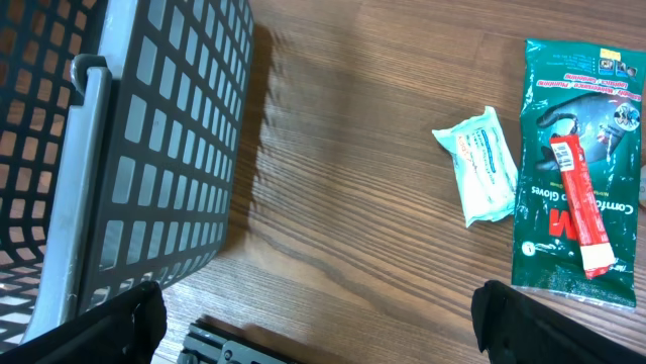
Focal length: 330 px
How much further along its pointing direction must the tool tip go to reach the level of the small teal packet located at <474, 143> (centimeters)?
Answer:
27.5
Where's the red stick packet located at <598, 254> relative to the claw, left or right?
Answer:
right
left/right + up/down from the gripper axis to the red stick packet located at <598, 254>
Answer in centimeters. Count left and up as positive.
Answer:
-29.1, -14.7
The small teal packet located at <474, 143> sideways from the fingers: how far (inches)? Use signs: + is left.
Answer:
-6.6
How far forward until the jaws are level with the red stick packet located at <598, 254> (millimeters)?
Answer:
205
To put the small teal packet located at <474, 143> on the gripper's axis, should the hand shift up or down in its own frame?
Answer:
down
